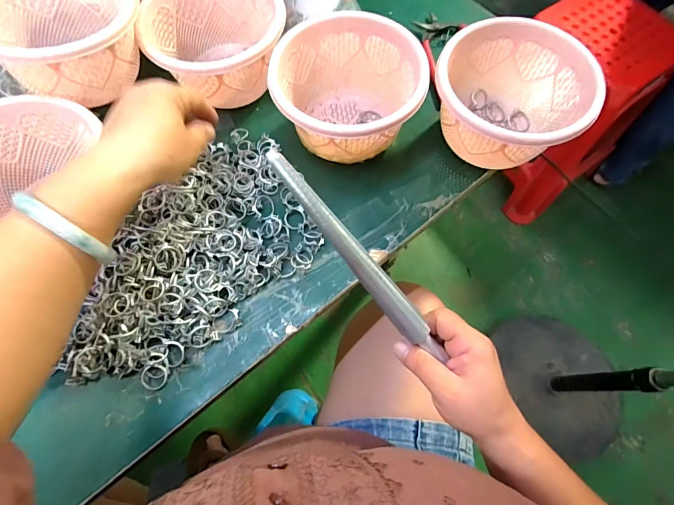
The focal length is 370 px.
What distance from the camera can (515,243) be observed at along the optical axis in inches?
44.78

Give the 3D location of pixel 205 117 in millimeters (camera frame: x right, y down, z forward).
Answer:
(-119, -122, 336)

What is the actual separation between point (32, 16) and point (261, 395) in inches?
34.50

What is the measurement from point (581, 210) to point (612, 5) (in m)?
0.510

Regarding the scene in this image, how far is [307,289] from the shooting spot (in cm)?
36.3

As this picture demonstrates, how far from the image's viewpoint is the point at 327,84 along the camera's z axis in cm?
43.3

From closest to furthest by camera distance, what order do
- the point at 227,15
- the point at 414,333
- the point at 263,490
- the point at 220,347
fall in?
1. the point at 263,490
2. the point at 414,333
3. the point at 220,347
4. the point at 227,15

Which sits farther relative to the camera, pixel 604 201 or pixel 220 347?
pixel 604 201

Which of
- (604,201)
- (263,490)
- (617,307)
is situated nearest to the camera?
(263,490)

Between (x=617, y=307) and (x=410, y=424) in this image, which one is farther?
(x=617, y=307)

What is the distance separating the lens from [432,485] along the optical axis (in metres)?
0.213

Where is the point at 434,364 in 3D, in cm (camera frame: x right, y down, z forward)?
(7.7, 8.8, 29.4)

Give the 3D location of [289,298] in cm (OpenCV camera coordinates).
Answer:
(-4.7, 4.5, 36.0)

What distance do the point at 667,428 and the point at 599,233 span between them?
0.536 meters

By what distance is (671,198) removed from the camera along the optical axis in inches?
48.03

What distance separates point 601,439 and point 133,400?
1.116m

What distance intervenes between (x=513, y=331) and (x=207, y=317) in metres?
0.961

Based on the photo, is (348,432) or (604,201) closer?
(348,432)

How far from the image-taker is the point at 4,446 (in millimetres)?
199

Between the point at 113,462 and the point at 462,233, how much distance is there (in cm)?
105.0

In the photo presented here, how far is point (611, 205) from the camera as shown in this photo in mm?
1233

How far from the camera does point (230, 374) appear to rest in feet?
1.101

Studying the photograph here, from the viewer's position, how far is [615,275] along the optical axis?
1.070 metres
